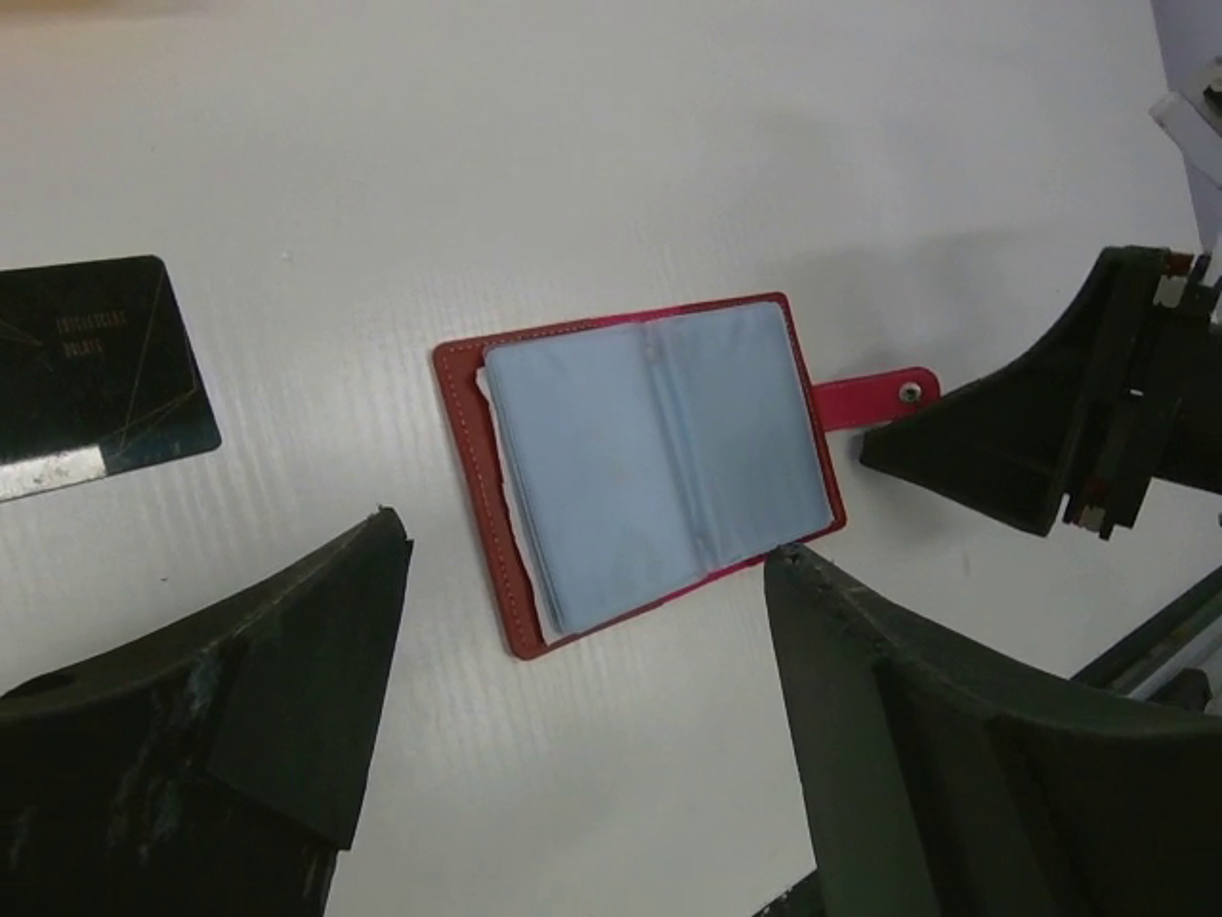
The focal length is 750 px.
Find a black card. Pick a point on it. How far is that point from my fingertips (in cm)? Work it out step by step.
Where the fingertips would meet: pixel (583, 562), depth ≈ 14.9 cm
Black card: pixel (96, 373), depth ≈ 18.6 cm
Forward = object depth - fingertip depth = 18.6 - 14.9 = 3.7 cm
Right of the fingertips ≈ -12.4 cm
Down from the fingertips ≈ -4.2 cm
Total distance = √(forward² + right² + down²) = √(3.7² + (-12.4)² + (-4.2)²) = 13.6 cm
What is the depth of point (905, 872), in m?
0.079
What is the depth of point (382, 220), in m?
0.230
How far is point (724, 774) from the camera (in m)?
0.279
